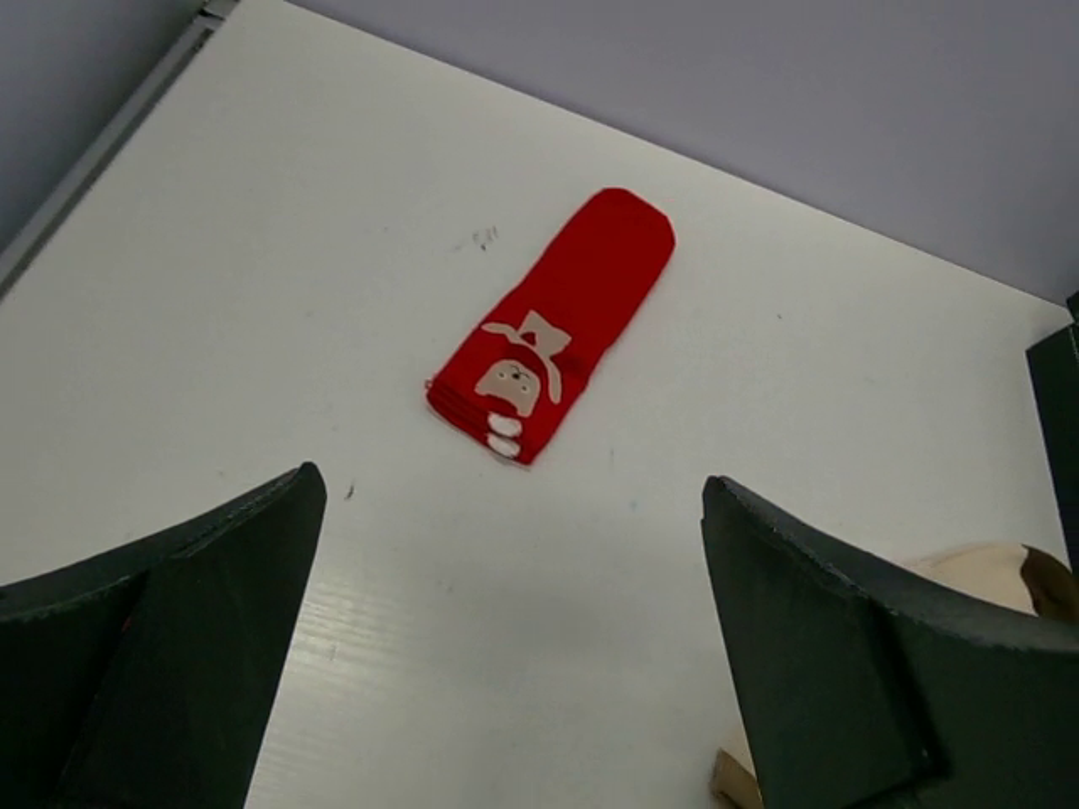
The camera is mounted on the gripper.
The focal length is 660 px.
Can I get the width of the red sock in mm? approx. 77 mm
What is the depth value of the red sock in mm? approx. 431 mm
